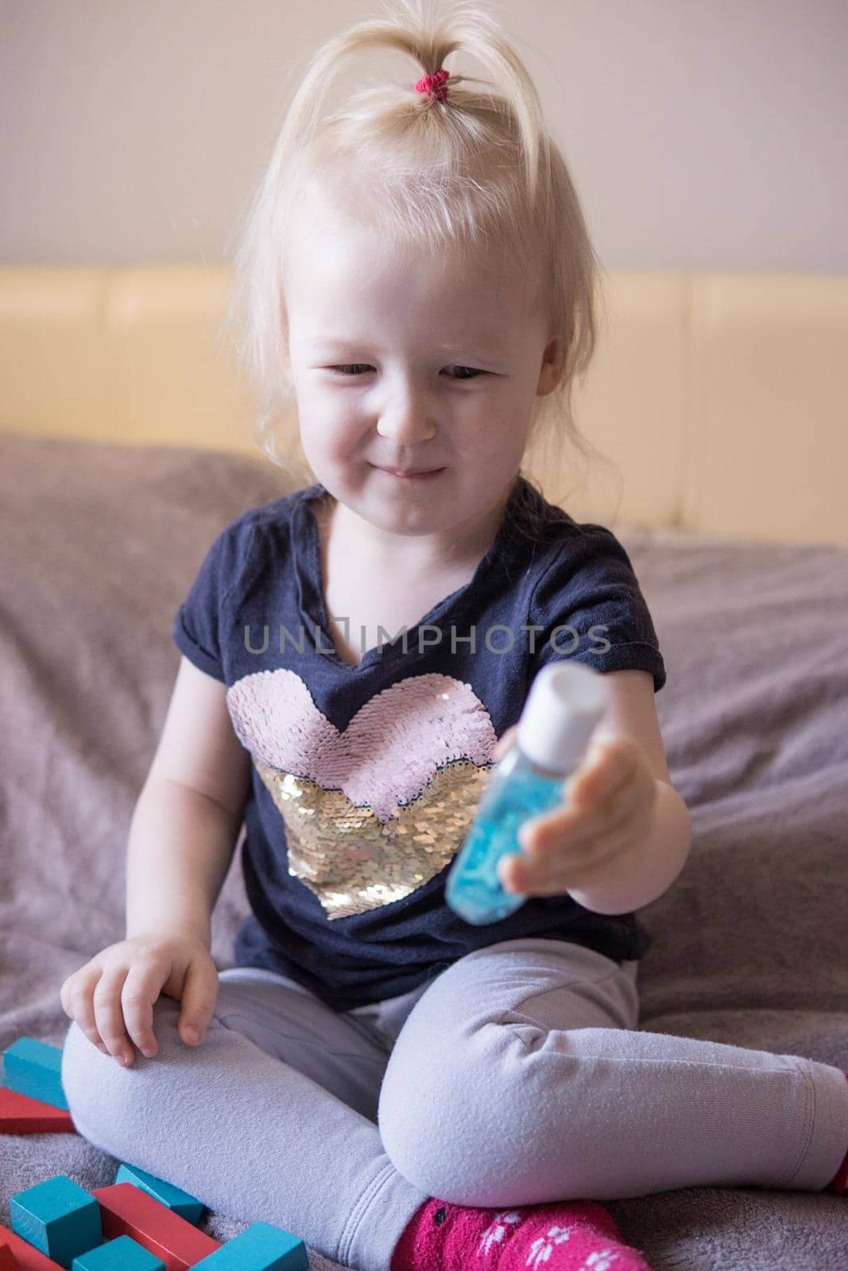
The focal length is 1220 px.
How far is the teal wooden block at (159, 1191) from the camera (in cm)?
70.7
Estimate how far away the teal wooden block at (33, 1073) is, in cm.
81.1
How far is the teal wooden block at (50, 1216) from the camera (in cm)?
65.0
